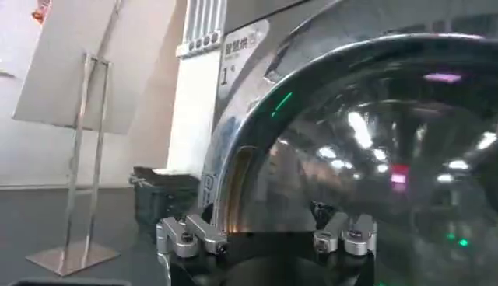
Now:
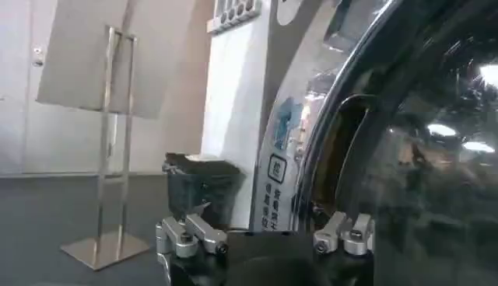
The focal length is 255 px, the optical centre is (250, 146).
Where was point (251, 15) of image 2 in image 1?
[216, 46]
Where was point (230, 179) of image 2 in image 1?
[195, 191]
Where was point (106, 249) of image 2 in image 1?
[74, 257]
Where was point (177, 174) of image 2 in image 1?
[145, 186]
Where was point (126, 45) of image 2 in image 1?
[101, 69]
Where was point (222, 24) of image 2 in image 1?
[189, 51]
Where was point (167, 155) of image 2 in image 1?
[134, 168]
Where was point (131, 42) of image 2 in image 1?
[106, 67]
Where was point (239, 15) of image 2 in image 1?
[205, 45]
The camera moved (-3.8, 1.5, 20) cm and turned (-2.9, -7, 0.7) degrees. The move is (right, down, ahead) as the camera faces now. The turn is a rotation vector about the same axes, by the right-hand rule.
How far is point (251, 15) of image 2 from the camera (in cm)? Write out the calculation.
Match in image 1: (216, 46)
Lens distortion: small
With the camera's turn undone = (216, 46) rotated by (2.9, 7, -0.7) degrees = (246, 32)
Shift in y = 32 - 15 = 17 px
Pixels from centre = 32 - 146 = -114 px
Depth = (focal length * move down - pixels from centre * move ahead) / shift = (255 * 1.5 - (-114) * 20) / 17 = (382.5 - (-2280)) / 17 = 2662.5 / 17 = 156.6 cm
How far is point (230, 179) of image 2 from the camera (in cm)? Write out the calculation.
Match in image 1: (195, 191)
Lens distortion: small
With the camera's turn undone = (195, 191) rotated by (2.9, 7, -0.7) degrees = (228, 178)
Shift in x = 228 - 230 = -2 px, too small to triangulate
Depth by eye ~ 152.7 cm
